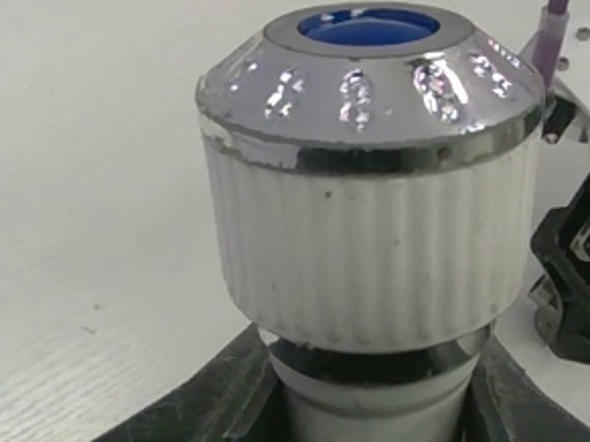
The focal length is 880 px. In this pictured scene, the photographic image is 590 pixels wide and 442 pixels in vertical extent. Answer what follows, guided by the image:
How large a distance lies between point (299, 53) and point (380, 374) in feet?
0.119

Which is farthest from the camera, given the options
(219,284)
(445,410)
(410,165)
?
(219,284)

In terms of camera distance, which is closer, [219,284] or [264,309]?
[264,309]

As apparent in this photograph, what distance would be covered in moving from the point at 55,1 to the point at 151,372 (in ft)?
0.655

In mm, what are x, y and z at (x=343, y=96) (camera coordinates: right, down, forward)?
(5, -12, 87)

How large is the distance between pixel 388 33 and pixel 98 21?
40.3cm

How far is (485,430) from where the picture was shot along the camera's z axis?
0.093 meters

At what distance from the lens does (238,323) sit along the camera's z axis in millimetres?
441

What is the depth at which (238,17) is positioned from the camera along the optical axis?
49.7 centimetres

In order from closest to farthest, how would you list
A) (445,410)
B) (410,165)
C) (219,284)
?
(410,165) < (445,410) < (219,284)

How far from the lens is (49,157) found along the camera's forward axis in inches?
17.62

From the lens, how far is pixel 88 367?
0.418m

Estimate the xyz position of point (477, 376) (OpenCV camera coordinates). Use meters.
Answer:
(0.023, 0.020, 0.109)

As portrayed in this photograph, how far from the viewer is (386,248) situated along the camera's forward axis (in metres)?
0.088

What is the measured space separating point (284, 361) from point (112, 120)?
0.373m

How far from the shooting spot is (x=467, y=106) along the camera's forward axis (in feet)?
0.283

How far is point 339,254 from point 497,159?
0.019 m

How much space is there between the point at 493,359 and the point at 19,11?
0.410 meters

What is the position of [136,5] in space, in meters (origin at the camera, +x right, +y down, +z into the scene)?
(-0.082, -0.115, 0.485)

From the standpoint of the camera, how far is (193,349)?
0.431 metres

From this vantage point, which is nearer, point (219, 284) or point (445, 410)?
point (445, 410)

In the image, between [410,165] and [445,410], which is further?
[445,410]

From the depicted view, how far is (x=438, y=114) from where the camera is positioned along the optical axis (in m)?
0.085
